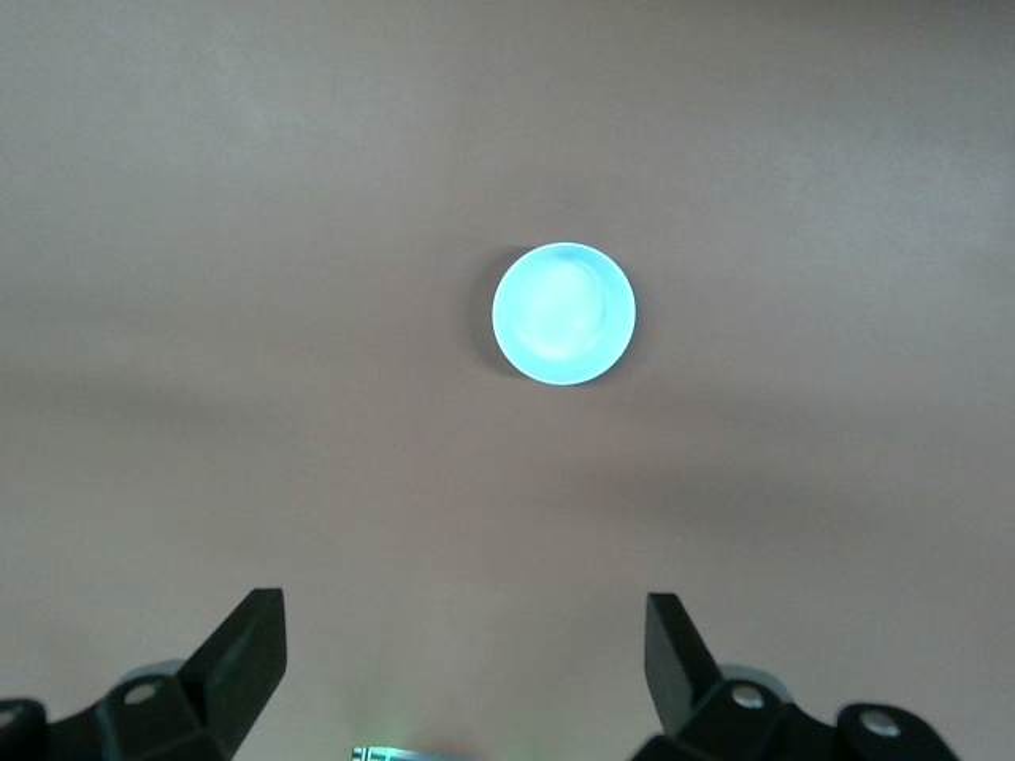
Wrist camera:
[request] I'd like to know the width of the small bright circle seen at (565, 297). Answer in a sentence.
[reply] From the image, the width of the small bright circle seen at (565, 297) is estimated at 12.2 cm.
